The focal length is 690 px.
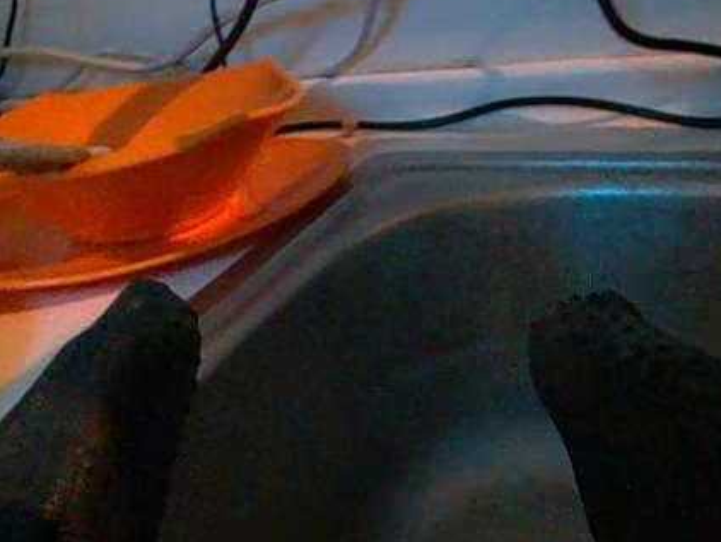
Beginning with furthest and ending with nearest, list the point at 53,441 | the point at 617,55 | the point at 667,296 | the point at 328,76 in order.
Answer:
the point at 328,76
the point at 617,55
the point at 667,296
the point at 53,441

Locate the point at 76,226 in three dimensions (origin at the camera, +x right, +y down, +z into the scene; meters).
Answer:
(-0.133, -0.021, 0.309)

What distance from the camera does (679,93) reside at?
1.246 ft

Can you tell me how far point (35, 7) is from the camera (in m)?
0.556

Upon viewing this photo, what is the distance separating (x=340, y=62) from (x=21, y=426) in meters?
0.430

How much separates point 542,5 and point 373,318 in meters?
0.218

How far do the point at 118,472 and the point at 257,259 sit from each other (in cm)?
23.9

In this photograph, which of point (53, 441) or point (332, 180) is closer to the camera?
point (53, 441)

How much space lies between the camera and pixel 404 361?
1.112ft

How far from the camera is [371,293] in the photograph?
32.1cm

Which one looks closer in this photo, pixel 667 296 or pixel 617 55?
pixel 667 296

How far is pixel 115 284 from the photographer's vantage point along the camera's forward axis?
0.297 metres

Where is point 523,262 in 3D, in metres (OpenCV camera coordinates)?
(0.082, -0.005, 0.349)

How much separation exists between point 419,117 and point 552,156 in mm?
109

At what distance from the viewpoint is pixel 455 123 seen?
1.424 ft

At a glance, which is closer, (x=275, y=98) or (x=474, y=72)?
(x=275, y=98)

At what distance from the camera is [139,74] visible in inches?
20.27

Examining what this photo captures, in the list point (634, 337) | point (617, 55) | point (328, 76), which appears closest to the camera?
point (634, 337)

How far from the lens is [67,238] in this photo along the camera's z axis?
33.8 centimetres

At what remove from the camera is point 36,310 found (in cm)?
28.5

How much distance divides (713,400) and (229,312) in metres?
0.211

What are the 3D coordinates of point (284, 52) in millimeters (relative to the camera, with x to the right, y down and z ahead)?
(-55, -156, 475)

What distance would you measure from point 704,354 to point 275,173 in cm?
31.5
